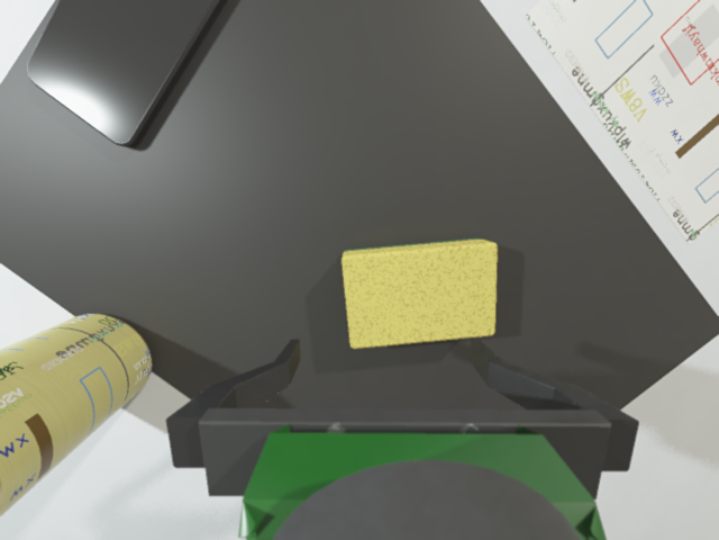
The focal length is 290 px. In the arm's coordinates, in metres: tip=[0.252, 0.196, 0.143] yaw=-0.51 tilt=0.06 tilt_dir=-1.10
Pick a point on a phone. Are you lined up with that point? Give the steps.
Phone: pixel (118, 59)
Going straight down, the gripper lands at: (373, 304)
Gap right in the image ≈ -0.154 m
Gap up in the image ≈ 0.153 m
Image right, in the arm's axes = (cos(yaw), sin(yaw)) = (cos(-0.51), sin(-0.51)) = (0.873, -0.488)
Image up, in the arm's axes = (-sin(yaw), cos(yaw)) = (0.488, 0.873)
Move = gap right × image right + gap up × image up = -0.154 × (0.873, -0.488) + 0.153 × (0.488, 0.873) = (-0.060, 0.209) m
Goal = tip + move = (0.252, 0.196) + (-0.060, 0.209) = (0.192, 0.405) m
Length of the move = √((-0.060)² + 0.209²) = 0.217 m
Lined up (within 0.02 m)? 0.217 ≥ 0.02, so no
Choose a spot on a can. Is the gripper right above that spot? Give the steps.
Can: pixel (62, 394)
Going straight down, the gripper lands at: (373, 304)
Gap right in the image ≈ -0.175 m
Gap up in the image ≈ -0.033 m
Image right, in the arm's axes = (cos(yaw), sin(yaw)) = (cos(-0.51), sin(-0.51)) = (0.873, -0.488)
Image up, in the arm's axes = (-sin(yaw), cos(yaw)) = (0.488, 0.873)
Move = gap right × image right + gap up × image up = -0.175 × (0.873, -0.488) + (-0.033) × (0.488, 0.873) = (-0.169, 0.057) m
Goal = tip + move = (0.252, 0.196) + (-0.169, 0.057) = (0.083, 0.253) m
Length of the move = √((-0.169)² + 0.057²) = 0.178 m
Lined up (within 0.02 m)? 0.178 ≥ 0.02, so no
